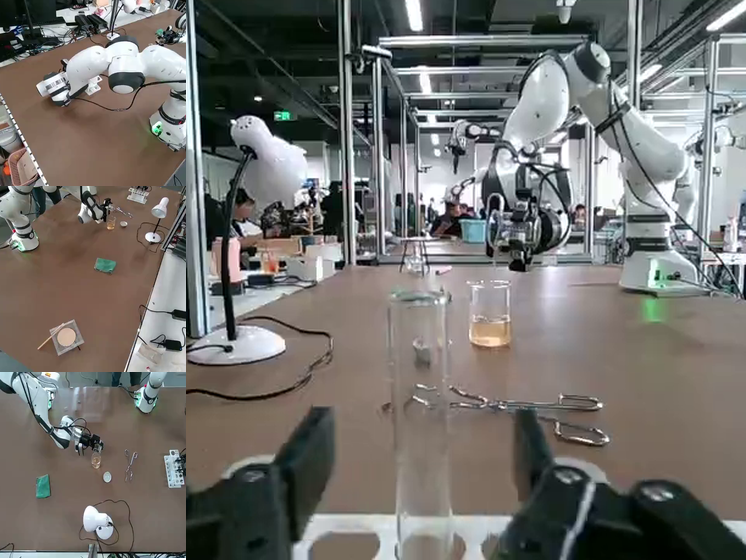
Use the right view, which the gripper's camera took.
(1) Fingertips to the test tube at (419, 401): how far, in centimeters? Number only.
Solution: 1.0
